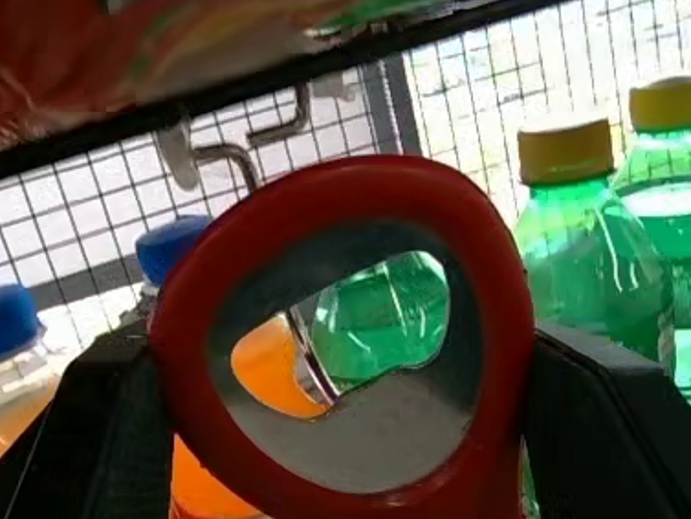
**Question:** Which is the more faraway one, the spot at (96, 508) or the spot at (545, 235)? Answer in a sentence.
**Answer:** The spot at (545, 235) is further.

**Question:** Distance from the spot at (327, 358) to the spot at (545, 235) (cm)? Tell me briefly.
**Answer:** ~8.5 cm

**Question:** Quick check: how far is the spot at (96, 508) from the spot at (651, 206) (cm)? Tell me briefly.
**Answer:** Close to 26.9 cm.

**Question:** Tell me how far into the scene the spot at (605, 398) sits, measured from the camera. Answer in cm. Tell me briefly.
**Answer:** Roughly 7.4 cm.

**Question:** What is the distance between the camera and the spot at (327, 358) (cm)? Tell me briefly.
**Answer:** Somewhere near 24.6 cm.

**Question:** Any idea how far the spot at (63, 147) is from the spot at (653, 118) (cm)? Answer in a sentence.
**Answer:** I'd say 25.4 cm.

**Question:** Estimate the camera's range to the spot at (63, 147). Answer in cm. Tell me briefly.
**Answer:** Approximately 7.9 cm.

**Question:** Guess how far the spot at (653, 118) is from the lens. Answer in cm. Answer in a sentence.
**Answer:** The depth is 28.3 cm.

